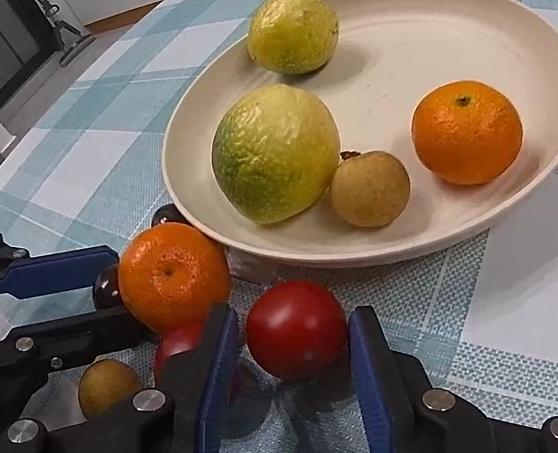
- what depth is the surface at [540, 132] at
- approx. 149mm
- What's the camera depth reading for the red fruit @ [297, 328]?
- approx. 118mm
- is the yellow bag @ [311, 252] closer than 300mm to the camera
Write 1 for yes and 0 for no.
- can't see any yellow bag
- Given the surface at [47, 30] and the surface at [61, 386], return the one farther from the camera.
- the surface at [47, 30]
